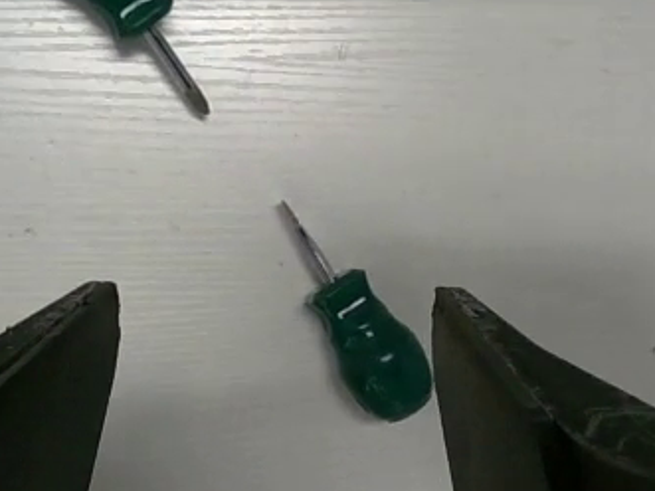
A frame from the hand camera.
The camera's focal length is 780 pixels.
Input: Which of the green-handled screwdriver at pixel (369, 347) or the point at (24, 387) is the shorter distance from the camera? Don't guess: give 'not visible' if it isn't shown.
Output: the point at (24, 387)
